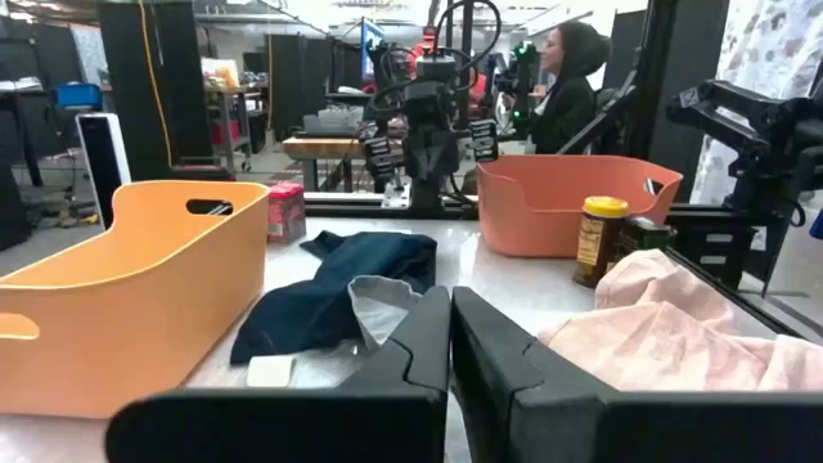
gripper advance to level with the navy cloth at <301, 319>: 10 in
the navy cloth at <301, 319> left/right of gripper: left
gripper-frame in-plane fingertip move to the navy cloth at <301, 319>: 5 in left and 6 in down
